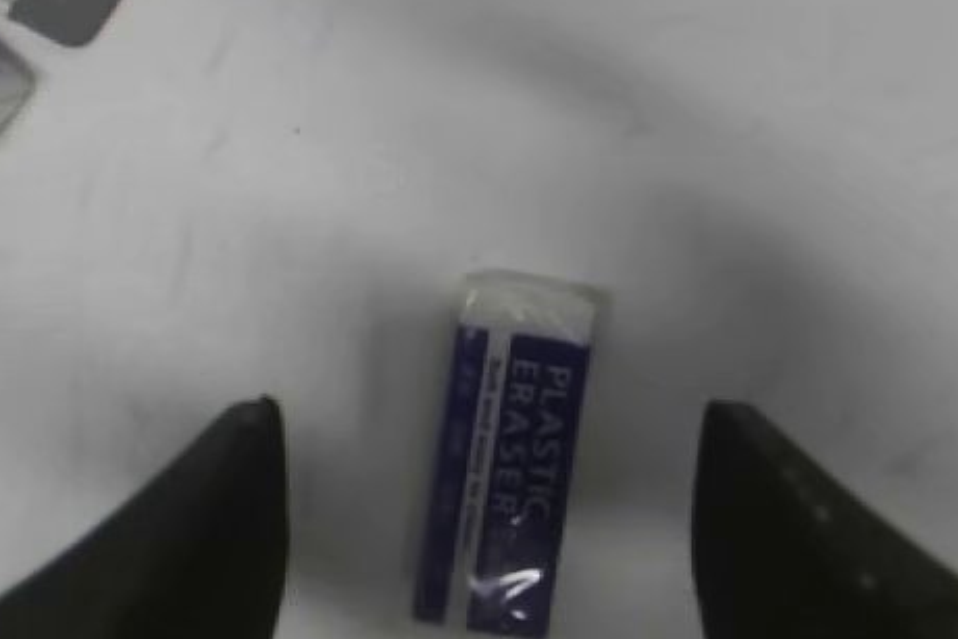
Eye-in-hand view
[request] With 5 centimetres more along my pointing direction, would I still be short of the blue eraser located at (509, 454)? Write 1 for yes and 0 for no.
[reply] 0
